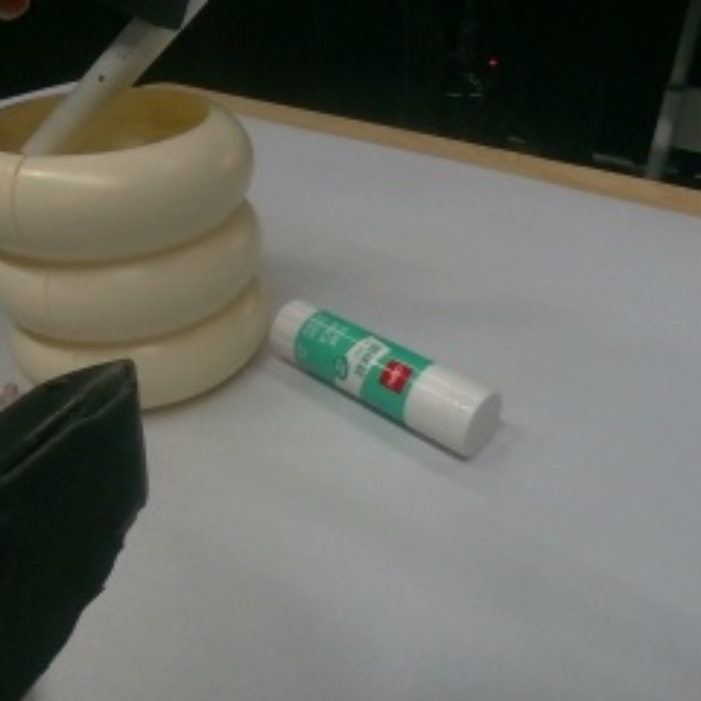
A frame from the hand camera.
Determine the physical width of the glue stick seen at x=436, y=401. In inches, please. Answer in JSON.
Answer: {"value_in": 0.9}
